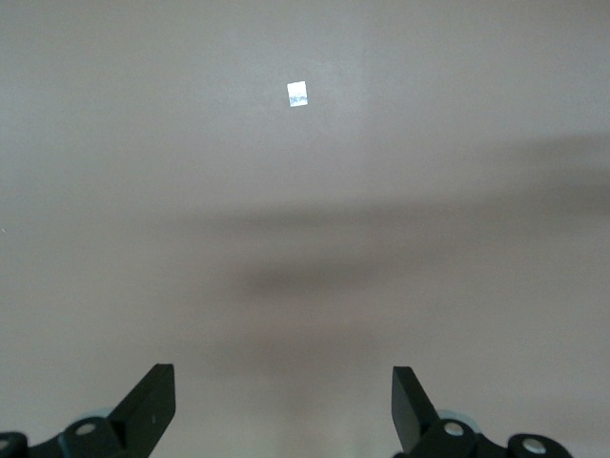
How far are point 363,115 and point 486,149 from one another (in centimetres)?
18.0

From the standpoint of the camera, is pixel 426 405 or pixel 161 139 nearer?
pixel 426 405

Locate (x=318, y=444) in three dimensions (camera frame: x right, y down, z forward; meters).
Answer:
(0.019, 0.372, 0.647)

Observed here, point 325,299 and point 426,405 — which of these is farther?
point 325,299

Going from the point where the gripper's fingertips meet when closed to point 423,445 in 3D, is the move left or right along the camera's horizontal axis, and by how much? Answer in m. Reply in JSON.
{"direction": "right", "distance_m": 0.042}

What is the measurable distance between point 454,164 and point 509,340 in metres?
0.305

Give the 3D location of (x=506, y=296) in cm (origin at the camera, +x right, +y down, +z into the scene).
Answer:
(31.1, 9.9, 57.5)

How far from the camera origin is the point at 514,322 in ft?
1.923

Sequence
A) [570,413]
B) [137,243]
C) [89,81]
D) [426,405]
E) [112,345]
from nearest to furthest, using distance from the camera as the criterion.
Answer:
[426,405], [89,81], [137,243], [112,345], [570,413]

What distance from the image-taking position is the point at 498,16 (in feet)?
1.546

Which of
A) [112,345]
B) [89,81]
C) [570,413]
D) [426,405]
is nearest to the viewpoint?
[426,405]

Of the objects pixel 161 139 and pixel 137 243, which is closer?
pixel 161 139

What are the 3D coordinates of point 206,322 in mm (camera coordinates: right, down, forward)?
(-161, 142, 584)

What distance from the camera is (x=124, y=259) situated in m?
0.555

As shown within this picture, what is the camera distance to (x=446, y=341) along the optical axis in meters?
0.594

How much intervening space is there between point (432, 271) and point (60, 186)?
56.0 centimetres

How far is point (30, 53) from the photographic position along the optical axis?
0.479 metres

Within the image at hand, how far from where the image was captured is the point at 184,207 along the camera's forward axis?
1.754ft

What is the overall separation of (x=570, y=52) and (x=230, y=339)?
2.075 feet

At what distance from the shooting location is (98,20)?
46.9 centimetres

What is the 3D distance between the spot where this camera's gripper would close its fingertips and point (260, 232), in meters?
0.391

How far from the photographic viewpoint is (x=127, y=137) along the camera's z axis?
50.8cm

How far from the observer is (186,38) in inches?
18.74

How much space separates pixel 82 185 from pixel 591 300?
79.1 cm

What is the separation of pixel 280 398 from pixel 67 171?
48.2cm

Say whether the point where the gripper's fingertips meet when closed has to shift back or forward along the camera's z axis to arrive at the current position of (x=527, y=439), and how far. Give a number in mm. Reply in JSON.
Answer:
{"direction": "back", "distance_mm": 65}

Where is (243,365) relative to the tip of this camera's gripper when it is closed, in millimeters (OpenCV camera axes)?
(-95, 156, 441)
